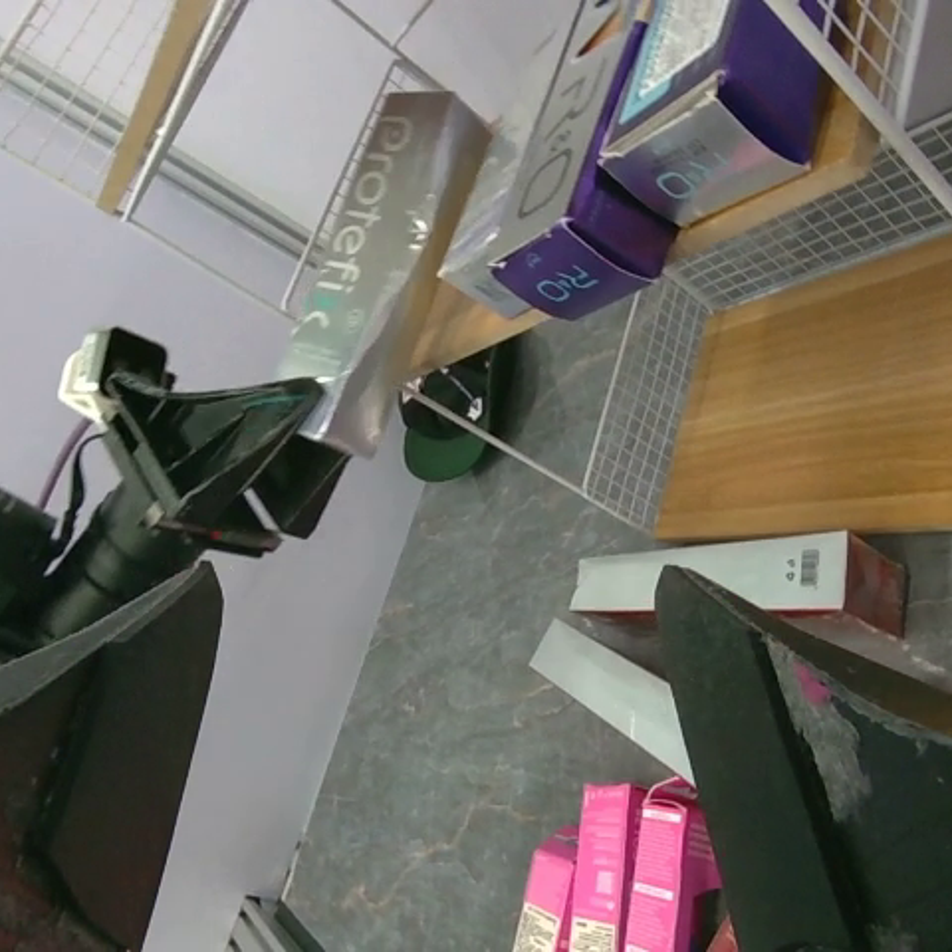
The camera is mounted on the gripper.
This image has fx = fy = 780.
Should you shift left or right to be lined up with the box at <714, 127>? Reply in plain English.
Hmm, right.

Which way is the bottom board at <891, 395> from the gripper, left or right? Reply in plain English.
right

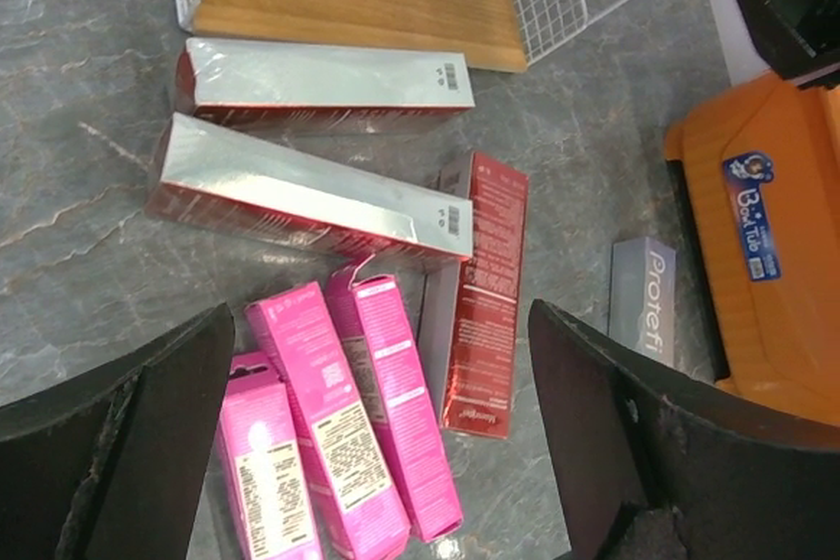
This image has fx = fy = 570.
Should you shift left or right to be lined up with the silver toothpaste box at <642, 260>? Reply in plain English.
Hmm, right.

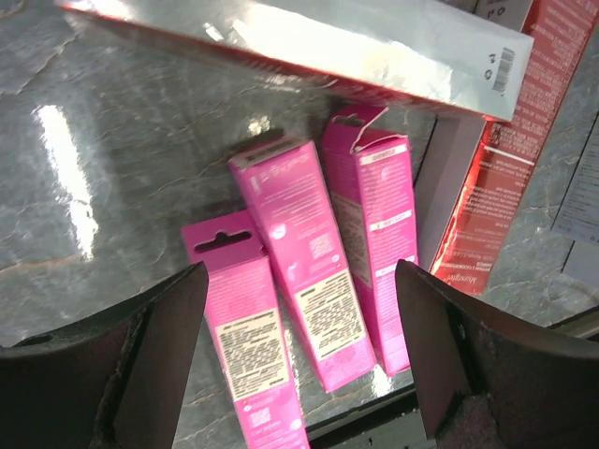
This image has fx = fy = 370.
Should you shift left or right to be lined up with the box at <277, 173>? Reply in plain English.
Hmm, left.

